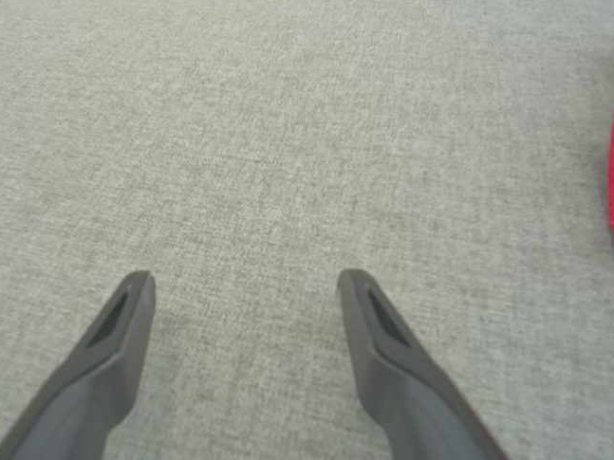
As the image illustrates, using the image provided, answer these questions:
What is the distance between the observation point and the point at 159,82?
170mm

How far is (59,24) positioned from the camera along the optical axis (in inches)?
8.39

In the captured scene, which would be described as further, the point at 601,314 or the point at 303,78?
the point at 303,78

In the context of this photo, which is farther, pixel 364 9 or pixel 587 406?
pixel 364 9

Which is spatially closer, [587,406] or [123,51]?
[587,406]

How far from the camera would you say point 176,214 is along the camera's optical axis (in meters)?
0.124

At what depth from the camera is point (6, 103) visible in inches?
6.37

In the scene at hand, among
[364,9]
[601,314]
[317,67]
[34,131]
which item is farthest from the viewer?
[364,9]

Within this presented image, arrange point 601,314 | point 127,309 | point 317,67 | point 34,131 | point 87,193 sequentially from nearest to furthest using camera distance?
1. point 127,309
2. point 601,314
3. point 87,193
4. point 34,131
5. point 317,67

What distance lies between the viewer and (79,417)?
6.4 cm

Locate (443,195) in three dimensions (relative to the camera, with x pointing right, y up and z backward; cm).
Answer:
(3.5, 0.9, -12.9)

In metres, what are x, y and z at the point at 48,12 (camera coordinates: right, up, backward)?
(-0.130, 0.112, -0.223)

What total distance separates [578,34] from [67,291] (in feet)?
0.664

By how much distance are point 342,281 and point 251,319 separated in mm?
22

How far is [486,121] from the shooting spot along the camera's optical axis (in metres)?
0.152

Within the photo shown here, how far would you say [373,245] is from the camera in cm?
11.8

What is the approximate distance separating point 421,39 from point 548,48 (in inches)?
1.74

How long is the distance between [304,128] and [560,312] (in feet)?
0.275

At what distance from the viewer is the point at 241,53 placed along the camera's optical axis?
18.4cm

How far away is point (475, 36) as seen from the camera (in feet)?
0.629

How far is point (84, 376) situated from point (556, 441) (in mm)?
84

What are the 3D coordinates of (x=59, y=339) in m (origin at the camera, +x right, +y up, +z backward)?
(-0.056, -0.025, -0.100)

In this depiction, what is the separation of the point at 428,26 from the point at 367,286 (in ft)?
0.466
